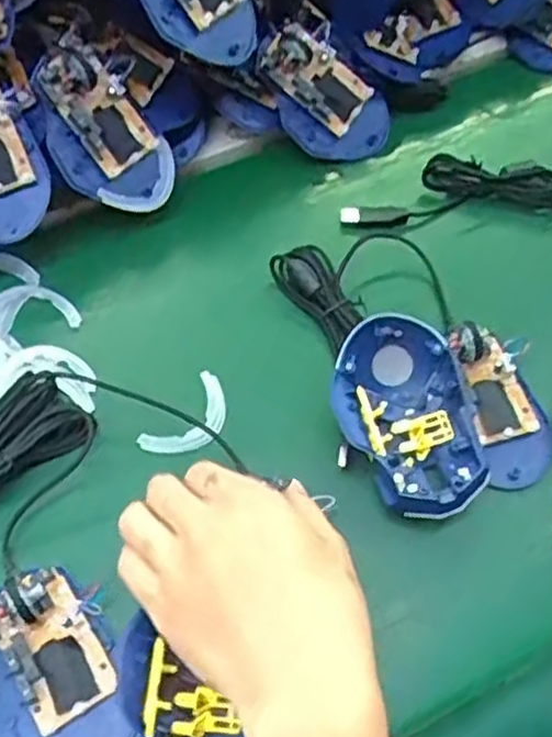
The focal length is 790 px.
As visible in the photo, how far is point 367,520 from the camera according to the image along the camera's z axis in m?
0.456

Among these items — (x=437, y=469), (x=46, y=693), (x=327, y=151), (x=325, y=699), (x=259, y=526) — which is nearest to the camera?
(x=325, y=699)

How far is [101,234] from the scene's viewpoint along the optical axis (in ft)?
1.864

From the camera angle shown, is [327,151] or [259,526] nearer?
[259,526]

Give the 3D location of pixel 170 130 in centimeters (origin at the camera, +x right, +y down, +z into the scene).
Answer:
(-7.2, -16.4, 55.1)

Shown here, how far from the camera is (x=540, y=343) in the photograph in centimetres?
61.1

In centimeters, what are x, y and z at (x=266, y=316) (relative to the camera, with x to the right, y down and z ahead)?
(-0.7, -3.5, 54.1)

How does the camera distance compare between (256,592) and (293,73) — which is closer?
(256,592)

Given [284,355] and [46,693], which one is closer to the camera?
[46,693]

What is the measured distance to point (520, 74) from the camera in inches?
25.85

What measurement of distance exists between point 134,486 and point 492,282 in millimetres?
299

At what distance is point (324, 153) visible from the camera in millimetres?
582

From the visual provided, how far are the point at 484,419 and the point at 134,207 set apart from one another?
0.269m

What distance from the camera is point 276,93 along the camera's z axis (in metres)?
0.565

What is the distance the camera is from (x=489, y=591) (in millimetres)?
445

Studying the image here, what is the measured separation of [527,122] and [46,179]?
1.210ft

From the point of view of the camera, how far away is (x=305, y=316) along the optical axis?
0.522 meters

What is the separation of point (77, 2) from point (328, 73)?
17.4 cm

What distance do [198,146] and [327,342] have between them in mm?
180

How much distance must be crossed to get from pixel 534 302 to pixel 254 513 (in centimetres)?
33.9

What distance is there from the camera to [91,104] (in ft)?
1.710

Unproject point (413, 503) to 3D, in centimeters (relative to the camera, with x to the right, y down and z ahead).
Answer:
(7.6, 7.5, 43.6)

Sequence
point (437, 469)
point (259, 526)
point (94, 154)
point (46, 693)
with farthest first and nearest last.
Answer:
point (94, 154) > point (437, 469) > point (46, 693) > point (259, 526)
